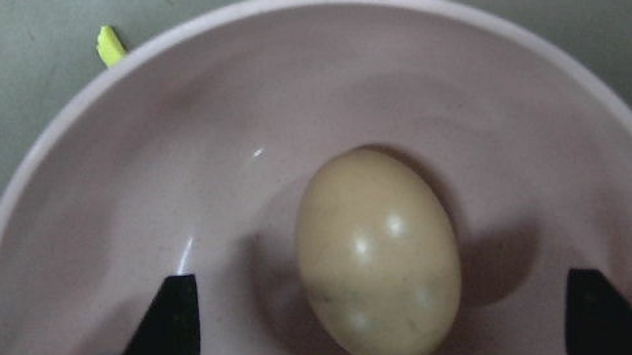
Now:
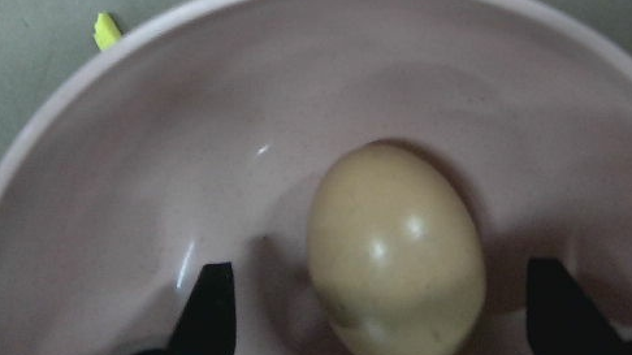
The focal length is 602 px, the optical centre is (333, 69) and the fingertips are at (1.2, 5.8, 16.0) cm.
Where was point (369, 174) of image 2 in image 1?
[353, 177]
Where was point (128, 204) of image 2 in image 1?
[130, 204]
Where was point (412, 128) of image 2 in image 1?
[395, 133]
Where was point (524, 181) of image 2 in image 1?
[499, 183]
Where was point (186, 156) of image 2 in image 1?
[184, 159]
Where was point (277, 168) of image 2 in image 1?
[269, 171]
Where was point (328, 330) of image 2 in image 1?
[315, 322]
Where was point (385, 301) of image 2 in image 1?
[365, 294]
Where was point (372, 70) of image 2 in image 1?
[358, 79]
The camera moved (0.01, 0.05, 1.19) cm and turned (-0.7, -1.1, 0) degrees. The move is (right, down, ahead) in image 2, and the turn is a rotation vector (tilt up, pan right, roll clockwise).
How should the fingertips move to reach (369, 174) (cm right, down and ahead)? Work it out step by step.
Same point in image 1: (353, 177)
Lens distortion: small
Corrected for the turn = (353, 177) rotated by (0.7, 1.1, 0) degrees = (365, 170)
Shift in x = 365 - 369 = -4 px, too small to triangulate
Estimated depth ~ 15.2 cm
Right of the camera = (x - centre x) * depth / focal length = (369 - 333) * 15.2 / 602 = 0.9 cm
Down from the camera = (y - centre y) * depth / focal length = (174 - 69) * 15.2 / 602 = 2.7 cm
From the fingertips = (right, down, depth) - fingertips = (0.9, 2.7, 15.2) - (1.2, 5.8, 16.0) = (-0.3, -3.1, -0.8) cm
Between the fingers? no
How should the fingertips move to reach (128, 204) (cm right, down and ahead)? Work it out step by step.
Same point in image 1: (130, 204)
Lens distortion: small
Corrected for the turn = (130, 204) rotated by (0.7, 1.1, 0) degrees = (143, 195)
Shift in x = 143 - 128 = 15 px
Pixels from centre = 143 - 333 = -190 px
Depth = (focal length * move right - pixels from centre * move ahead) / shift = (602 * 0.01 - (-190) * 1.19) / 15 = (6.02 - (-226.1)) / 15 = 232.12 / 15 = 15.5 cm
Right of the camera = (x - centre x) * depth / focal length = (128 - 333) * 15.5 / 602 = -5.3 cm
Down from the camera = (y - centre y) * depth / focal length = (204 - 69) * 15.5 / 602 = 3.5 cm
From the fingertips = (right, down, depth) - fingertips = (-5.3, 3.5, 15.5) - (1.2, 5.8, 16.0) = (-6.5, -2.3, -0.5) cm
Between the fingers? no
